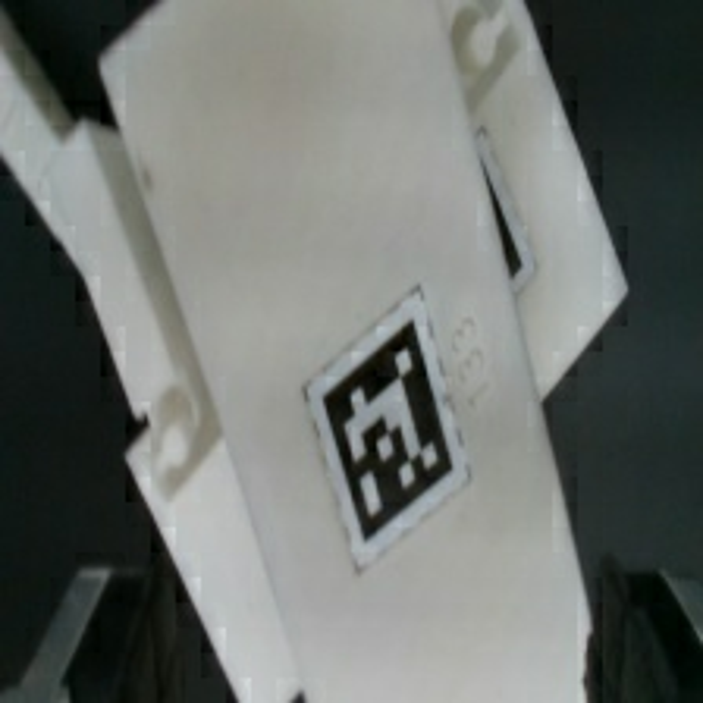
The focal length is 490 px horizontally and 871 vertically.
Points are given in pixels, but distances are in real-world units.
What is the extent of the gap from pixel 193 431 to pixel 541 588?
90mm

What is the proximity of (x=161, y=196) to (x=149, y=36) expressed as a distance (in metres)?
0.016

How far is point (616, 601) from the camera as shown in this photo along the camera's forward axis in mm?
75

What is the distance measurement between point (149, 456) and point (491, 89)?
0.105m

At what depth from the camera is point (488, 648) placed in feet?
0.338

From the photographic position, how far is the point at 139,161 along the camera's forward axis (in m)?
0.091

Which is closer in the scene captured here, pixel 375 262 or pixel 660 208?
pixel 375 262

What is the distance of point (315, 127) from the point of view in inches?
3.60

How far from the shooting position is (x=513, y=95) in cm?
12.5

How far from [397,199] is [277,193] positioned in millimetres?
22

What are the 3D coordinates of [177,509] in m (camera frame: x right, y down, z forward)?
(-0.049, 0.025, 0.135)

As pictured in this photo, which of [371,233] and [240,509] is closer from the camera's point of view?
[371,233]

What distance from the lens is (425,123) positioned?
3.63 inches

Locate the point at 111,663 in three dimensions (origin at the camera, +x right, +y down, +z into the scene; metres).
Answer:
(-0.033, 0.024, 0.068)

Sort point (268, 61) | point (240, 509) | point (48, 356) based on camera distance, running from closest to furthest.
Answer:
point (268, 61), point (240, 509), point (48, 356)

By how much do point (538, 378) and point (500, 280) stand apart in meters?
0.044

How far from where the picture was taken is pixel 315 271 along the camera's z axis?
94 millimetres

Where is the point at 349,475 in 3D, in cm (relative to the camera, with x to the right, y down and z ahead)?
(-0.1, 1.4, 9.8)

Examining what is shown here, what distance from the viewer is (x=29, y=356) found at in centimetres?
22.6

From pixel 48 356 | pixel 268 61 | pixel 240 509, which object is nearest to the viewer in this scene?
pixel 268 61

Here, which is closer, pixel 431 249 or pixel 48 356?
pixel 431 249

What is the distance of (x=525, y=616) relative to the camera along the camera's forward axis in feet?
0.337
